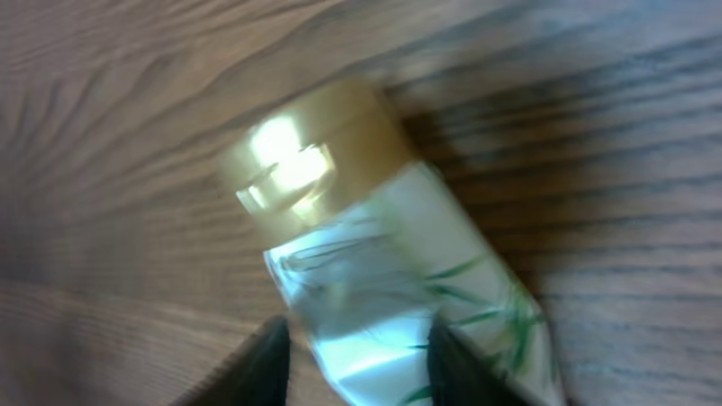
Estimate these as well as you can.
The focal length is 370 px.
Depth comparison between point x=420, y=257 and point x=123, y=118: which is farther?

point x=123, y=118

Farther one, point x=275, y=358 or point x=302, y=91?

point x=302, y=91

What depth would a depth sensor at the camera report for point x=565, y=115 in centimeters? Leave out the unit.

9.6

If I'm looking through this camera, how far away is point x=402, y=293 in centimeters? Leave out the unit.

9.9

Tell me the distance between the camera and point x=508, y=227. Answer in centimeters. Leave out the unit.

10.8

